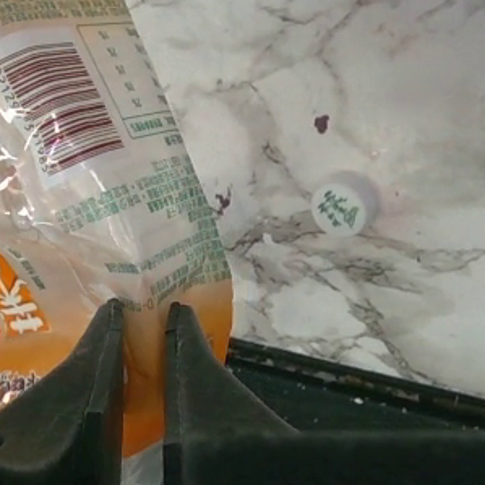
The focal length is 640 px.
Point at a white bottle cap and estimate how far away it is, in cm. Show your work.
Pixel: (344, 205)
Endpoints: (318, 223), (372, 187)
Span in the image = sqrt((372 - 318)^2 + (223 - 187)^2) = 65 px
Physical span ≈ 3.1 cm
Distance = focal length * physical span / span in the image = 640 * 3.1 / 65 = 30.5 cm
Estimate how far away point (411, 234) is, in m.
0.307
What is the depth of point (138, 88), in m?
0.149
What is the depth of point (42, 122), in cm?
13.4
